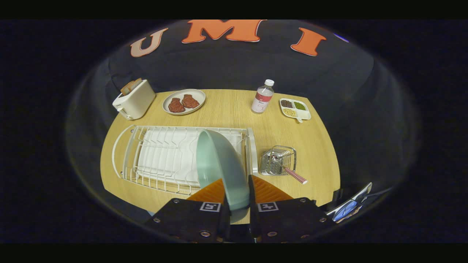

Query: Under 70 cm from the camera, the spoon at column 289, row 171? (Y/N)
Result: Y.
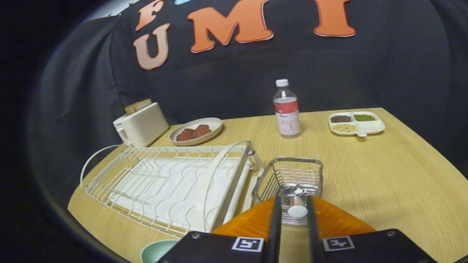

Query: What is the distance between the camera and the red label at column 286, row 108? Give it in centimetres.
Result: 42.9
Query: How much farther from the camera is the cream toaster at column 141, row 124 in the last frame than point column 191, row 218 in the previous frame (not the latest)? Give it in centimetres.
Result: 56.2
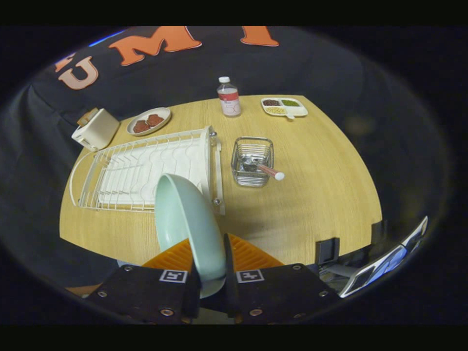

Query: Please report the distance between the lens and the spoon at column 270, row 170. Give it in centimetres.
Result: 28.1
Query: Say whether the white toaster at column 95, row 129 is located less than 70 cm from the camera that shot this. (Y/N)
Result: Y.
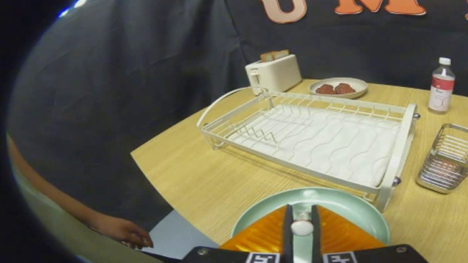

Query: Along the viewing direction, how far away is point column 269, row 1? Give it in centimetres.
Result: 72.9
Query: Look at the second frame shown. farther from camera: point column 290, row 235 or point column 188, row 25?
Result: point column 188, row 25
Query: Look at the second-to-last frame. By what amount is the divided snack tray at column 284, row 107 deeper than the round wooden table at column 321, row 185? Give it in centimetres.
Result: 14.7
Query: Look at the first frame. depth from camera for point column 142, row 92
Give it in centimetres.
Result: 36.2
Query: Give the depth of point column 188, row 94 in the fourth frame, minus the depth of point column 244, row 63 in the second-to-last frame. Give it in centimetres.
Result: 67.1
